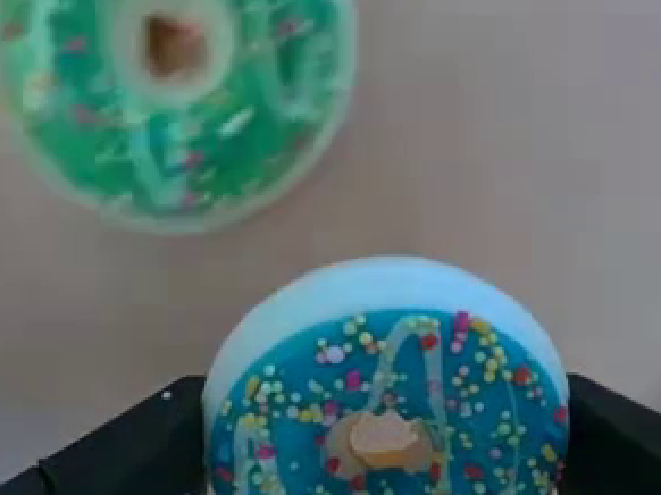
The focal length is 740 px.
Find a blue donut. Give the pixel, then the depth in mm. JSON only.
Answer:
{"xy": [387, 450], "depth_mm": 89}

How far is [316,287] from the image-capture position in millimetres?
87

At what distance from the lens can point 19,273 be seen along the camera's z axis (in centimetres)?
11.2

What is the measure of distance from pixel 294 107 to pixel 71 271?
0.044 meters

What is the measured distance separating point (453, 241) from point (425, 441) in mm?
41

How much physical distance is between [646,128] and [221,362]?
79 mm

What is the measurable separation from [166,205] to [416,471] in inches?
1.89

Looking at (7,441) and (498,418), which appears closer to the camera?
(498,418)

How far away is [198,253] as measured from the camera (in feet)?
0.378

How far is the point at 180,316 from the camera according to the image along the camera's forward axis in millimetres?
117

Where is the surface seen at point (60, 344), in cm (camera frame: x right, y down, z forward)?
(-4.3, 1.5, 11.5)

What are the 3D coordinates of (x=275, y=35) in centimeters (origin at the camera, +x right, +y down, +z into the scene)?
(-0.7, -2.7, 9.7)

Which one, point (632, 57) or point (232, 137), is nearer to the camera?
point (232, 137)

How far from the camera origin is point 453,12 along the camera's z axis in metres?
0.115

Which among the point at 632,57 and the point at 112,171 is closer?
the point at 112,171

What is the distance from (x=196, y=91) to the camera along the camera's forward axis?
9.8 cm

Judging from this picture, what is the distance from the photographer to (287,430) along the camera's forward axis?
3.44 inches

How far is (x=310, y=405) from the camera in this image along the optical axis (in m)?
0.086
